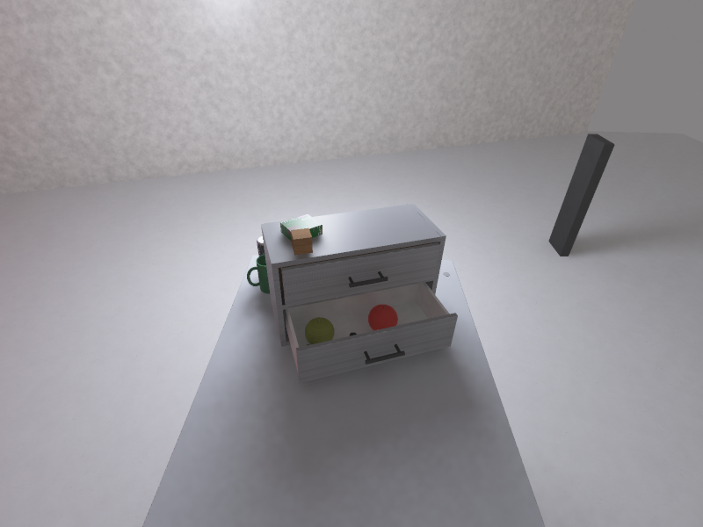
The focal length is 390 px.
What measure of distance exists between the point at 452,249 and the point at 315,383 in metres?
2.059

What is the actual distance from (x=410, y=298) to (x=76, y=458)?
4.789ft

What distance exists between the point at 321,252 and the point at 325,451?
0.444 m

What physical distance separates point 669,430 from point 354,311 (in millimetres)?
1567

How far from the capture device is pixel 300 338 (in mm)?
1064

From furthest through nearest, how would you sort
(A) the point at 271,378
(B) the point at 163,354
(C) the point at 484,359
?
(B) the point at 163,354 > (C) the point at 484,359 > (A) the point at 271,378

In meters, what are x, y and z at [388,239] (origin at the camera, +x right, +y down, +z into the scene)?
(0.097, -0.063, 1.002)

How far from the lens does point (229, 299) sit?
231.6cm

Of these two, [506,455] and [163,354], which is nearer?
[506,455]

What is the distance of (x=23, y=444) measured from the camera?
1558mm

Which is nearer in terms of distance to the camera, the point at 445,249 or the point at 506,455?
the point at 506,455

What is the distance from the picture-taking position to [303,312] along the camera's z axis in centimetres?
108.5

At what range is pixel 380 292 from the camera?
1.134 m

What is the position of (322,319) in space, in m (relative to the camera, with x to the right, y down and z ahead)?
(-0.076, 0.148, 1.027)

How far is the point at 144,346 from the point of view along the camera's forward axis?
1.997 m

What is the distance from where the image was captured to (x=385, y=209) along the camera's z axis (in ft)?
3.740

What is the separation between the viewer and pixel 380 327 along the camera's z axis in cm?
104.3

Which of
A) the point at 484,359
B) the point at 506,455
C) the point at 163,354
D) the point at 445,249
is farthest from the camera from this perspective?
the point at 445,249

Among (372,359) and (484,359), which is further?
(484,359)

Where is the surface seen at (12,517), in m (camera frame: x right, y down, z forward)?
(-1.179, 0.885, 1.345)

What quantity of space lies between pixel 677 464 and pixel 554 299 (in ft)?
3.336

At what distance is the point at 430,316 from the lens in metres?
1.122

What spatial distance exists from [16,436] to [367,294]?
5.311 ft
